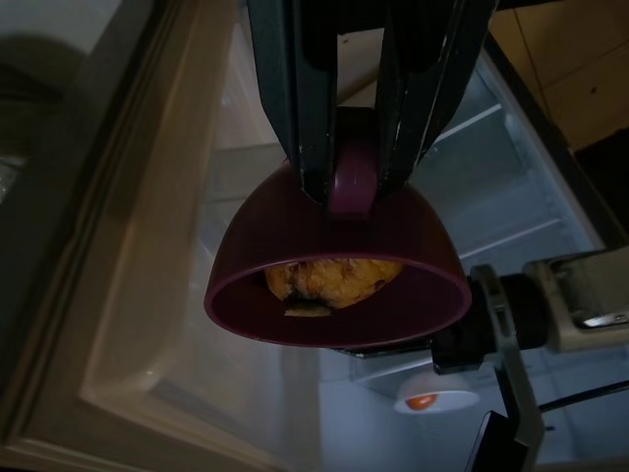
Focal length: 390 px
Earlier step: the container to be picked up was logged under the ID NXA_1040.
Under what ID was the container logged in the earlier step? NXA_1040
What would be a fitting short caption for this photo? Robot gripper holding a cup near an open fridge
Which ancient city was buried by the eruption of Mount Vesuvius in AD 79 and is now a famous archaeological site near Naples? Pompeii
closer to camera: the bowl at 338,269 or the spot at 501,62? The bowl at 338,269.
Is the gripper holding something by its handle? Yes, the gripper's jaws are closed around a handle.
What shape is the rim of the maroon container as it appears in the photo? An oval
